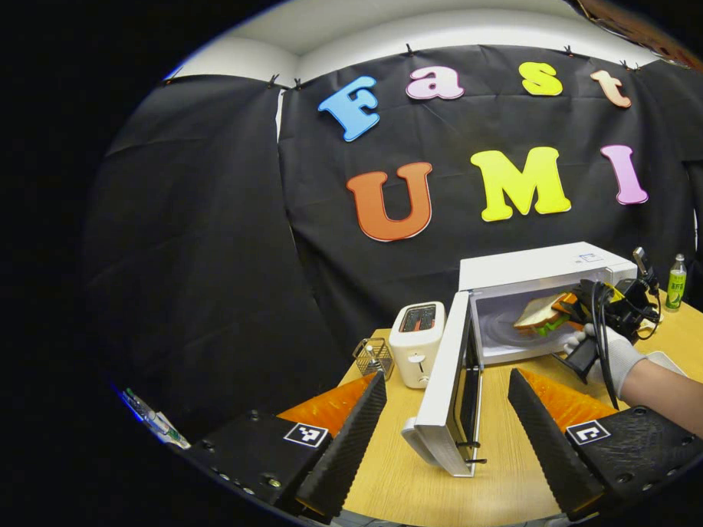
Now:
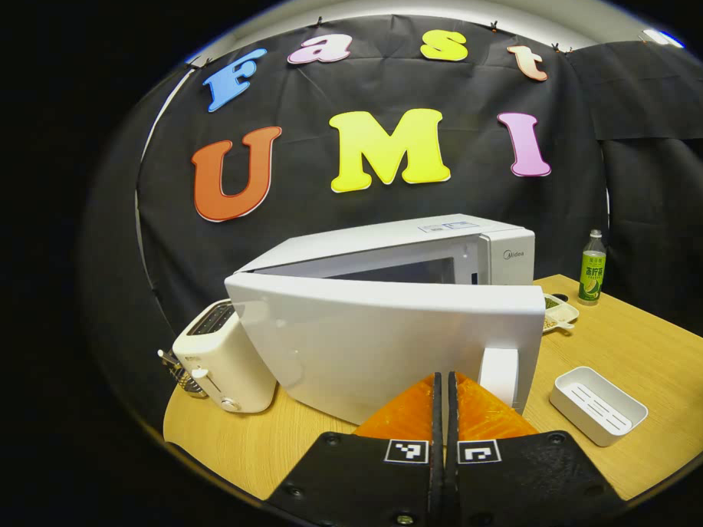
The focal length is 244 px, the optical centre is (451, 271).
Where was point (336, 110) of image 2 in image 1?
[473, 149]
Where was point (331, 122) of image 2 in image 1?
[472, 160]
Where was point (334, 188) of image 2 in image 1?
[484, 217]
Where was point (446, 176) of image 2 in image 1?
[568, 206]
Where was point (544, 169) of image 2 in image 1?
[643, 197]
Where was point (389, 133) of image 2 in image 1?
[521, 170]
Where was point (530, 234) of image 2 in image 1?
[635, 267]
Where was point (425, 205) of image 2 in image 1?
[554, 231]
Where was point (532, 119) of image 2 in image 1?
[628, 149]
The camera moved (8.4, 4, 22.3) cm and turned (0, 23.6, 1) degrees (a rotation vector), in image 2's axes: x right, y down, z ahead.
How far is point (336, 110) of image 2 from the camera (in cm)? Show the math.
Match in image 1: (473, 149)
Lens distortion: too large to triangulate
Depth: about 48.0 cm
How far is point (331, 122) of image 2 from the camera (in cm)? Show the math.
Match in image 1: (472, 160)
Lens distortion: too large to triangulate
Depth: about 48.6 cm
